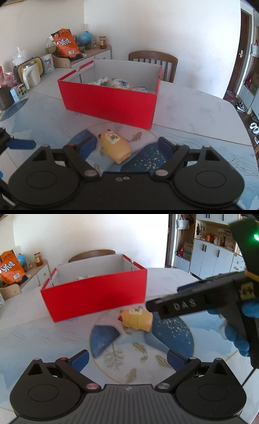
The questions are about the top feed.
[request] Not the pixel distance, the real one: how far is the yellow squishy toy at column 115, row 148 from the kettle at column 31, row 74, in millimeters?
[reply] approximately 613mm
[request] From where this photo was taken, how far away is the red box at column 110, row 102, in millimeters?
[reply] approximately 282mm
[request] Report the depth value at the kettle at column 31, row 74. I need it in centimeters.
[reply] approximately 47.5cm
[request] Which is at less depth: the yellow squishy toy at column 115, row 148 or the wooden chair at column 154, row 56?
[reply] the yellow squishy toy
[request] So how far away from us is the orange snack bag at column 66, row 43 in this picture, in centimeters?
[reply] approximately 65.2cm
